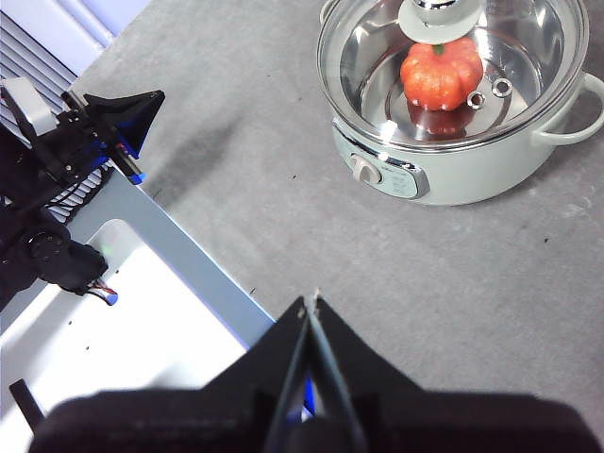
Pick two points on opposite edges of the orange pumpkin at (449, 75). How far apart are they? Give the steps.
True span: about 8.0 cm
Opposite edges: (402, 81), (482, 71)
Apparent span = sqrt((482 - 402)^2 + (81 - 71)^2) = 81 px
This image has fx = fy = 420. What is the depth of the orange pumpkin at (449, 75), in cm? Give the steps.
Depth = focal length * true span / apparent span = 420 * 8.0 / 81 = 41.5 cm
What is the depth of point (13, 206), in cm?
43.4
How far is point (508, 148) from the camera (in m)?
0.370
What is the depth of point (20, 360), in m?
0.575
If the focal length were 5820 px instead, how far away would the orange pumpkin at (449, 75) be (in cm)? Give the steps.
Depth = focal length * true span / apparent span = 5820 * 8.0 / 81 = 574.8 cm
